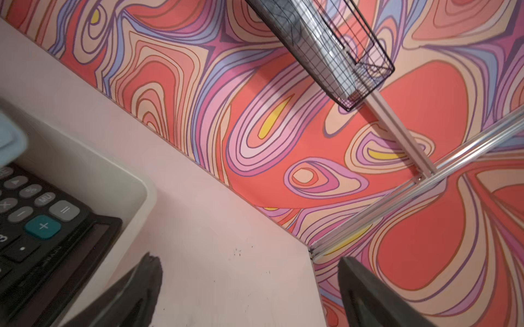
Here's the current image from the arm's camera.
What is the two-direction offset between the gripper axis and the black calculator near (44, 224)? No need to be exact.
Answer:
It's 21 cm left and 5 cm down in the gripper's frame.
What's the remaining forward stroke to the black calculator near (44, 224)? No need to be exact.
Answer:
About 8 cm along the axis.
